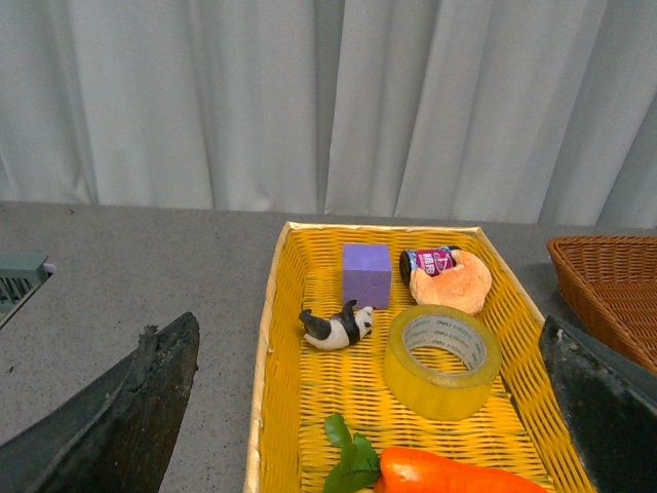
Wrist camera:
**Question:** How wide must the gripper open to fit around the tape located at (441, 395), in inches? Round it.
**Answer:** 4 in

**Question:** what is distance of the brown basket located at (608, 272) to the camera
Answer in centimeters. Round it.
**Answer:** Close to 57 cm.

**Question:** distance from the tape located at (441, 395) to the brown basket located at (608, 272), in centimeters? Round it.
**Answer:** It comes to 37 cm.

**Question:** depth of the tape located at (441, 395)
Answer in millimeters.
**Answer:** About 361 mm.

